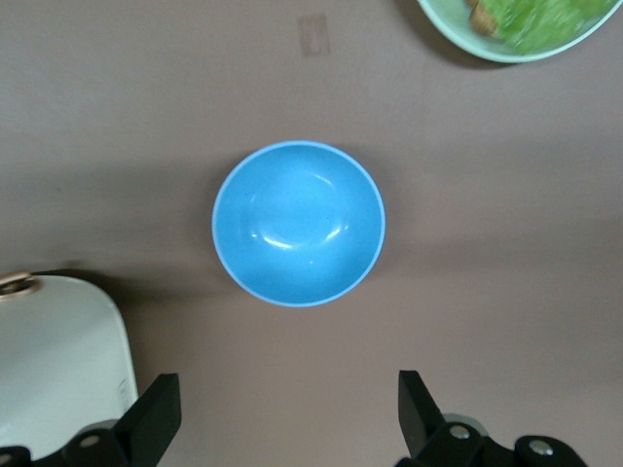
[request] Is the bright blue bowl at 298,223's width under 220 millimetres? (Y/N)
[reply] Y
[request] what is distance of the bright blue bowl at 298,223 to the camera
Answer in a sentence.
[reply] From the viewpoint of this photo, the bright blue bowl at 298,223 is 0.334 metres away.
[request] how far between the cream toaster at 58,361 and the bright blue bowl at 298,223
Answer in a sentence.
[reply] The vector from the cream toaster at 58,361 to the bright blue bowl at 298,223 has a length of 0.207 metres.
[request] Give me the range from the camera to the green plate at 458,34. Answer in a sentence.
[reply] Relative to the camera, the green plate at 458,34 sits at a depth of 0.290 metres.
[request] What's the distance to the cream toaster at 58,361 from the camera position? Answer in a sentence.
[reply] The depth of the cream toaster at 58,361 is 0.267 metres.
